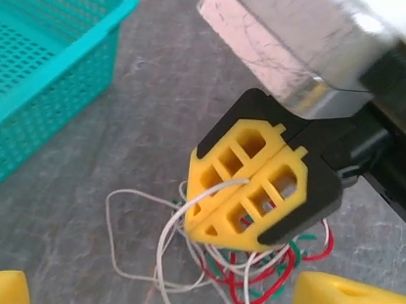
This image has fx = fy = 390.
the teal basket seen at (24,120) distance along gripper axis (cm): 22
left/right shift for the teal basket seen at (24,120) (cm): left by 11
